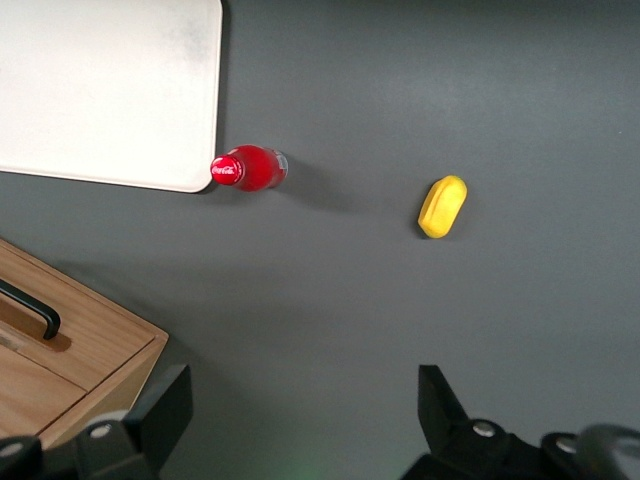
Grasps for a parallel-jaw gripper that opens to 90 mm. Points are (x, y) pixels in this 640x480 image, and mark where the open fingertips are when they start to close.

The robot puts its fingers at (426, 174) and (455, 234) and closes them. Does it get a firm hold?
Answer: Yes

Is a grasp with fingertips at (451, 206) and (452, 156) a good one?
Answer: No

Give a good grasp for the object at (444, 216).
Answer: [[410, 218], [469, 191]]

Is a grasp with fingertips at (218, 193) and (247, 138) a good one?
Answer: Yes

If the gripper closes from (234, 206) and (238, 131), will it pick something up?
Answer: Yes

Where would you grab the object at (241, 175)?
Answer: [[241, 139], [247, 198]]

